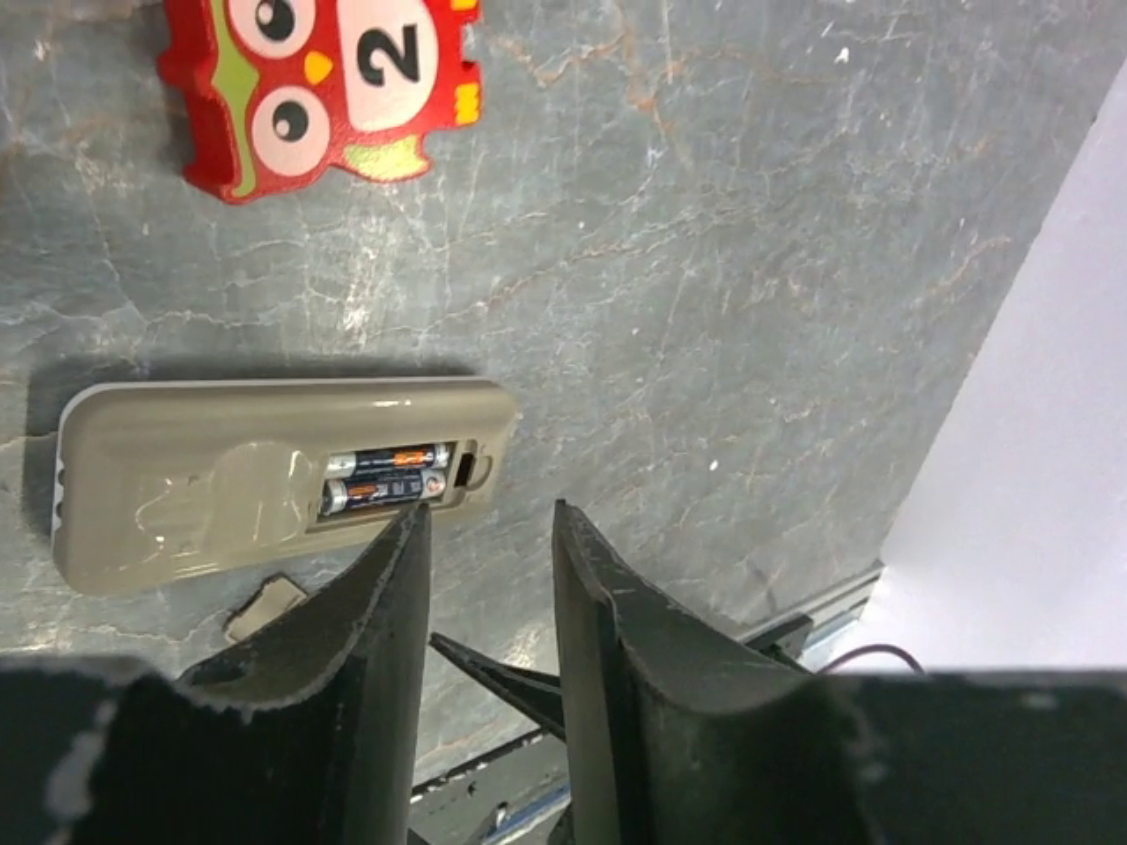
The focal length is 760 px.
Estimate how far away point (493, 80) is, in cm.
20.7
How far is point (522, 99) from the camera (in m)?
0.22
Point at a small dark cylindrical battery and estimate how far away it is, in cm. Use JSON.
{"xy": [393, 488], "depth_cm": 21.8}
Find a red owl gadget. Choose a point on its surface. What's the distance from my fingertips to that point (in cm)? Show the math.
Where the fingertips would meet: pixel (489, 523), depth ≈ 14.9 cm
Red owl gadget: pixel (321, 80), depth ≈ 15.5 cm
Ahead = object depth - fingertip depth = 15.5 - 14.9 = 0.6 cm
Right of the fingertips ≈ -3.5 cm
Down from the fingertips ≈ -9.0 cm
Straight-line distance = √(ahead² + right² + down²) = √(0.6² + (-3.5)² + (-9.0)²) = 9.7 cm
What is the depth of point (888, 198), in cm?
42.3
